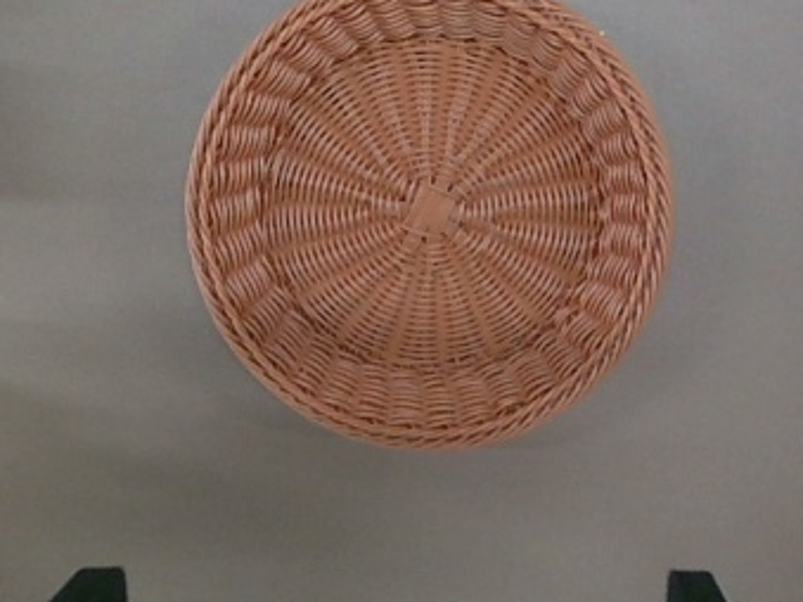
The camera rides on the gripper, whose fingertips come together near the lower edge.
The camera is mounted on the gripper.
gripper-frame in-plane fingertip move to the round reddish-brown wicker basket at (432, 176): Left 0.012 meters; up 0.052 meters.
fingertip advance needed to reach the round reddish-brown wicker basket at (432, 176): 0.444 meters.
